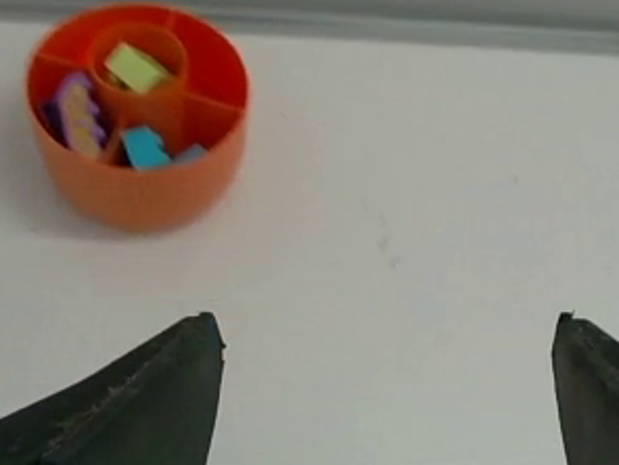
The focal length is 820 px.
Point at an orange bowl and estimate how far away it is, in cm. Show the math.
Location: (199, 105)
Edges: (136, 5), (136, 231)
Span in pixels = 231 - 5 = 226 px
Real span ~ 16.1 cm
Distance = focal length * real span / span in pixels = 820 * 16.1 / 226 = 58.4 cm
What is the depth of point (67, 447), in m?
0.088
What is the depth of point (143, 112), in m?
0.532
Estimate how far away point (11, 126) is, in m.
0.618
